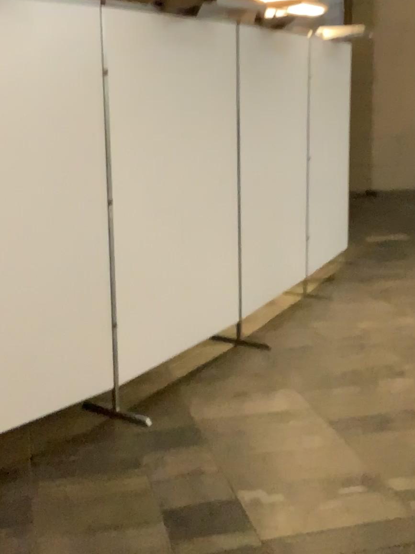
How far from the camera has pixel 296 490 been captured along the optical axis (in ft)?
10.1

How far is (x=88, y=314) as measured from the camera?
3584 millimetres

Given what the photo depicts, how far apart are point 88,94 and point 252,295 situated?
202 centimetres

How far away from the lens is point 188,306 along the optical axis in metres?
4.32

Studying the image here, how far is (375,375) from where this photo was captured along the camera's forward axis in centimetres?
420

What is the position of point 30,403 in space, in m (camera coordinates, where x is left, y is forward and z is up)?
(0.77, 3.41, -0.55)

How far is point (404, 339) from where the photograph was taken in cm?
474

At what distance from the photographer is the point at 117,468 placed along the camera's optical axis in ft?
10.7

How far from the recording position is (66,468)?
10.8 feet

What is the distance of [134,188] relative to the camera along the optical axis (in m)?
3.74

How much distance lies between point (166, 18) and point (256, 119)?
3.69ft

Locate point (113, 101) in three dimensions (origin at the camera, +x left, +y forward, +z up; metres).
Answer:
(0.44, 3.52, 0.81)

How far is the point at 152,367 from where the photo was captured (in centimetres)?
407

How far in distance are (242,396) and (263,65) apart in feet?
6.85

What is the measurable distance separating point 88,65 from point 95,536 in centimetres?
193

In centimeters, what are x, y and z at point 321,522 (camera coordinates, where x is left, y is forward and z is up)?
(-41, 286, -87)
